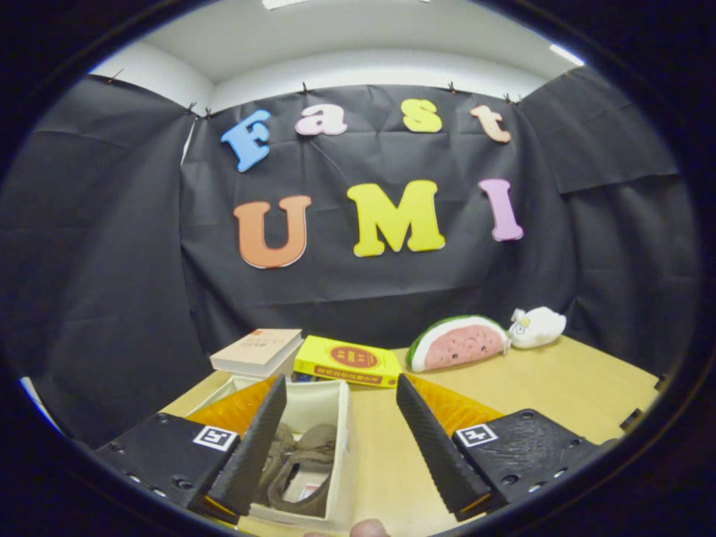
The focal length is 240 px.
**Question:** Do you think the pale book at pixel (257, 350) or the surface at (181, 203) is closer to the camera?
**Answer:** the pale book at pixel (257, 350)

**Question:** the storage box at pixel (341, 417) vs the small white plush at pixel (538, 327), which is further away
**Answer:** the small white plush

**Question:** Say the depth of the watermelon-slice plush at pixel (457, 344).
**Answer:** 56.2 cm

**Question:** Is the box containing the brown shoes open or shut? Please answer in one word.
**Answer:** Open

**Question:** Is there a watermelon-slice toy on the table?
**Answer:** Yes, a watermelon-slice toy is on the table.

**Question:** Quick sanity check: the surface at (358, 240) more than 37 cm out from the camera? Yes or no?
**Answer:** yes

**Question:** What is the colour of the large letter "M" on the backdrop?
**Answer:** The large letter "M" is yellow.

